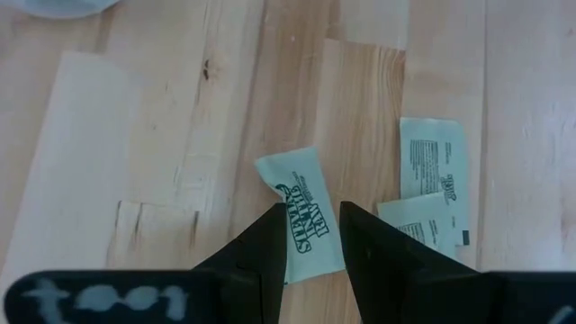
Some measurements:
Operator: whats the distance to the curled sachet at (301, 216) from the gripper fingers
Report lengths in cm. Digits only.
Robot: 2.5
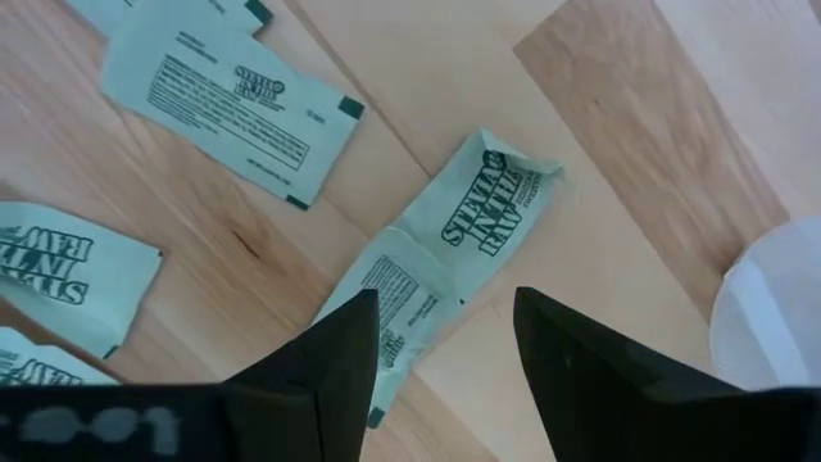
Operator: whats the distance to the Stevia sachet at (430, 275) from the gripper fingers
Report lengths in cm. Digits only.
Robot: 1.8
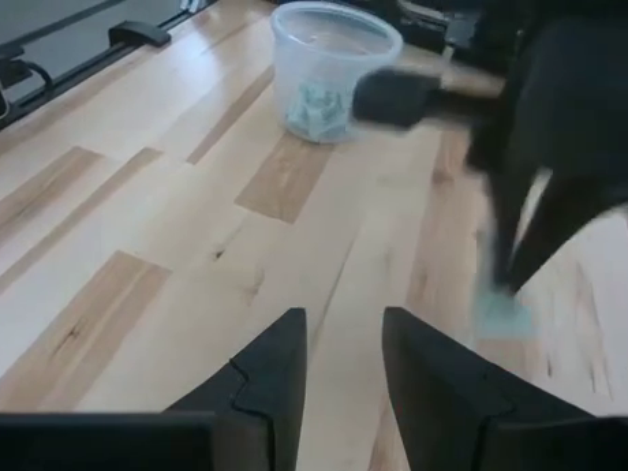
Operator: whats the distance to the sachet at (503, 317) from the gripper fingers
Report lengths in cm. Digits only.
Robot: 21.6
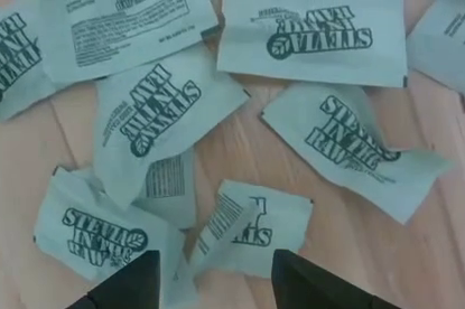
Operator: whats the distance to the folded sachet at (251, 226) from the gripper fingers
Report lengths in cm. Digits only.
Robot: 3.2
